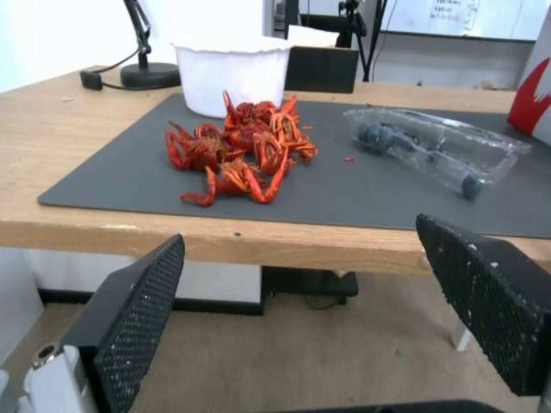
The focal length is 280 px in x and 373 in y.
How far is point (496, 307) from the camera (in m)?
0.079
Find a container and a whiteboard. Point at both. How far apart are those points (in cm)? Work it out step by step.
Container: at (245, 66), depth ≈ 44.9 cm
Whiteboard: at (492, 19), depth ≈ 223.8 cm
Offset in the image plane ≈ 205.6 cm
Depth offset = 223.8 - 44.9 = 178.9 cm
Straight-line distance = √(offset in the image plane² + depth offset²) = √(205.6² + 178.9²) = 272.5 cm
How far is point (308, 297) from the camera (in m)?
1.284
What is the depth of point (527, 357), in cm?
7.0
